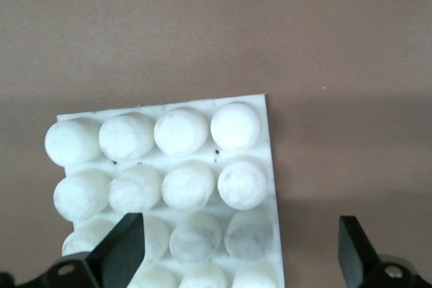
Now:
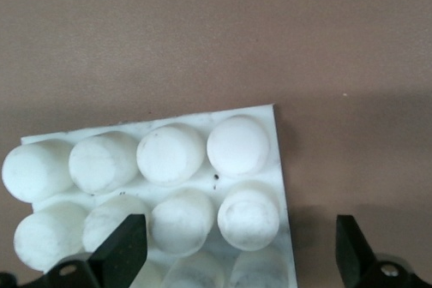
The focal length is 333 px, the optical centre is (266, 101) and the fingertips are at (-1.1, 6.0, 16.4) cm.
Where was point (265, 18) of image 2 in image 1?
[260, 23]
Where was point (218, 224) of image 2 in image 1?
[218, 187]
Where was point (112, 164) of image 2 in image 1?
[134, 138]
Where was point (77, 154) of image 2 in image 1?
[106, 129]
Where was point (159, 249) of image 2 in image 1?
[170, 206]
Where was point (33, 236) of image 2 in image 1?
[68, 193]
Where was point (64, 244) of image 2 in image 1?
[94, 201]
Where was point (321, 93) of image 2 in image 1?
[304, 86]
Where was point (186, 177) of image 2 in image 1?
[193, 150]
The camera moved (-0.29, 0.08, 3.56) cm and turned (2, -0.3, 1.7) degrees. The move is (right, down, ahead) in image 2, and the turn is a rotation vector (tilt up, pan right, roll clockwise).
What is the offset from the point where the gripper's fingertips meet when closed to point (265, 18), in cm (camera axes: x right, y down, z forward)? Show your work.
Same point in image 1: (260, 23)
Lens distortion: small
Corrected for the turn = (260, 23) rotated by (-2, 0.3, -1.7) degrees = (260, 35)
Parallax in y = 35 - 18 = 17 px
Pixels from centre = 35 - 101 = -66 px
Depth = (focal length * move down - pixels from centre * move ahead) / parallax = (333 * 0.08 - (-66) * 3.56) / 17 = (26.64 - (-234.96)) / 17 = 261.6 / 17 = 15.4 cm
Right of the camera = (x - centre x) * depth / focal length = (265 - 266) * 15.4 / 333 = 0.0 cm
Down from the camera = (y - centre y) * depth / focal length = (18 - 101) * 15.4 / 333 = -3.8 cm
Offset = (right, down, depth) - fingertips = (0.0, -3.8, 15.4) - (-1.1, 6.0, 16.4) = (1.1, -9.8, -1.0) cm
Between the fingers? no
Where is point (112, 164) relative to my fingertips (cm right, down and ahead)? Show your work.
Same point in image 1: (134, 138)
Lens distortion: small
Corrected for the turn = (134, 138) rotated by (-2, 0.3, -1.7) degrees = (137, 154)
Parallax in x = 137 - 112 = 25 px
Pixels from centre = 137 - 266 = -129 px
Depth = (focal length * move right - pixels from centre * move ahead) / parallax = (333 * (-0.29) - (-129) * 3.56) / 25 = (-96.57 - (-459.24)) / 25 = 362.67 / 25 = 14.5 cm
Right of the camera = (x - centre x) * depth / focal length = (112 - 266) * 14.5 / 333 = -6.7 cm
Down from the camera = (y - centre y) * depth / focal length = (164 - 101) * 14.5 / 333 = 2.7 cm
Offset = (right, down, depth) - fingertips = (-6.7, 2.7, 14.5) - (-1.1, 6.0, 16.4) = (-5.6, -3.3, -1.9) cm
Between the fingers? no
